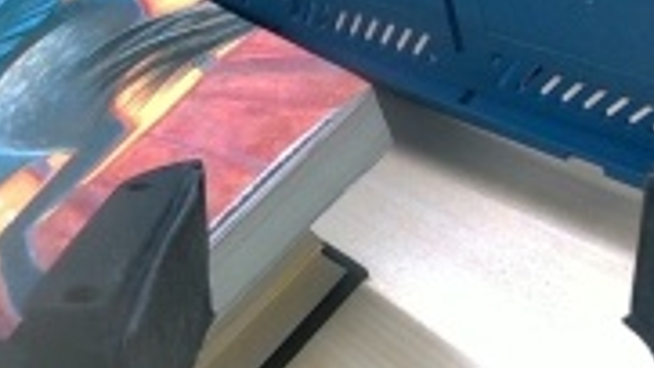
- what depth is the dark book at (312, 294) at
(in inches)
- About 8.0 inches
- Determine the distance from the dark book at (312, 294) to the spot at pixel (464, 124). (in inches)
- About 2.8 inches
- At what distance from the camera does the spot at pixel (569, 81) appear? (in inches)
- About 7.3 inches
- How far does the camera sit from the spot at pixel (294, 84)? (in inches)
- About 6.1 inches
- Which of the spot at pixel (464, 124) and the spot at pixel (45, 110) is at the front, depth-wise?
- The spot at pixel (45, 110)
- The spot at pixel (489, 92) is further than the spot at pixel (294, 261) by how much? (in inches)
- About 1.5 inches
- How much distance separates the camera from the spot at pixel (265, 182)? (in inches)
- About 5.6 inches
